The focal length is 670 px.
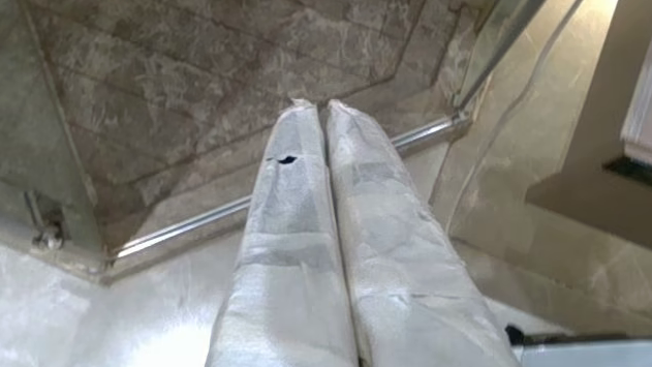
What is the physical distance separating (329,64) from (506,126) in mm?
288

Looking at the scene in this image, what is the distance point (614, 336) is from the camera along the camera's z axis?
30.83 inches

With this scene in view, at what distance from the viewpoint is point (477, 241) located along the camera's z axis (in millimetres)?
1018

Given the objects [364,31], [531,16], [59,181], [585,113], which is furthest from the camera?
[364,31]

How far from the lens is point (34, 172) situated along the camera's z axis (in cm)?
96.4

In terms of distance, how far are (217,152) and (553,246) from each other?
1.685 feet

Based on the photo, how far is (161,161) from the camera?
999mm

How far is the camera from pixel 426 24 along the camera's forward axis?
3.508 ft

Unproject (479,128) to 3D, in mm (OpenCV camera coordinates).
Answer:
(231, -84, 1056)

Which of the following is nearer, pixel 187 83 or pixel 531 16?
pixel 531 16

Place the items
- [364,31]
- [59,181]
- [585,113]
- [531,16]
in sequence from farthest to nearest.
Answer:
1. [364,31]
2. [59,181]
3. [585,113]
4. [531,16]

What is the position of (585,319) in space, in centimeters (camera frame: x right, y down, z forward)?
(36.4, 19.3, 100.1)

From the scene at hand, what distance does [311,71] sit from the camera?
1.04 meters

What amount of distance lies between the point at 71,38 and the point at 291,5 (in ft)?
1.17

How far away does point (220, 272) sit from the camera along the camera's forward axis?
39.09 inches

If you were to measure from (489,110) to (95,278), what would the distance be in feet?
2.11

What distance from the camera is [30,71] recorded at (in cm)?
101.7

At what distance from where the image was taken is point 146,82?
1.03m

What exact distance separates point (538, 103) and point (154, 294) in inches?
25.68

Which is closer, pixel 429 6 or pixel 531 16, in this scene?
pixel 531 16

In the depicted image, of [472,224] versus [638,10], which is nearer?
[638,10]

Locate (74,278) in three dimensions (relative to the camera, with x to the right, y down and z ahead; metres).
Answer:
(-0.375, 0.142, 0.975)

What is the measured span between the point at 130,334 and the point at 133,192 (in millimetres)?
207
